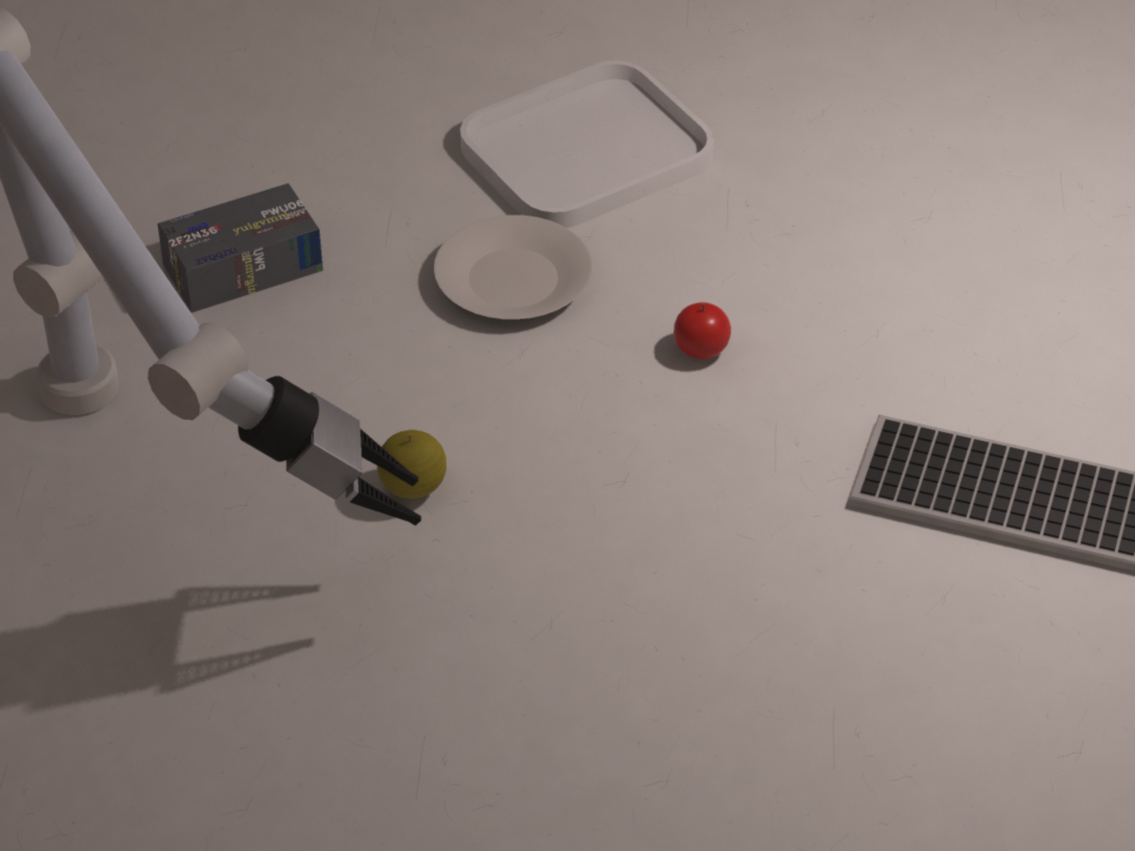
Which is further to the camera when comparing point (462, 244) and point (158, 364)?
point (462, 244)

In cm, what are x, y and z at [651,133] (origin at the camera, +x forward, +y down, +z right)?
(319.6, -34.8, 10.0)

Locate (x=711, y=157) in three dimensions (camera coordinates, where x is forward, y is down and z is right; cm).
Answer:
(316.2, -31.6, 17.0)

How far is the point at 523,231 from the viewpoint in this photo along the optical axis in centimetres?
305.3

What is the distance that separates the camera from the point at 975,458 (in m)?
2.79

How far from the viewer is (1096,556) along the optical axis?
2697 millimetres

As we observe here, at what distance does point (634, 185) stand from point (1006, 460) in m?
0.58

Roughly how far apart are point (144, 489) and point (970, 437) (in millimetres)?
865

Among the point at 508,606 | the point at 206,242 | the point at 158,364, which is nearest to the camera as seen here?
the point at 158,364

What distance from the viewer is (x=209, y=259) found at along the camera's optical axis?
9.655ft

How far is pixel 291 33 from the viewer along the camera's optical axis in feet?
10.97

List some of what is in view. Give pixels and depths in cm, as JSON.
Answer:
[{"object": "box", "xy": [240, 247], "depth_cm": 295.8}]

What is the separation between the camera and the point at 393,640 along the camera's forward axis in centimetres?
263.2

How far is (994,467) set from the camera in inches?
109.38

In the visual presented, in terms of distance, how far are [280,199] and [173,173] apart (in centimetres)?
19.7

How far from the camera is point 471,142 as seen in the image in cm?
314.9

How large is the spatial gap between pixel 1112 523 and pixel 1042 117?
68.8cm

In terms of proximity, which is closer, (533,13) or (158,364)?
(158,364)
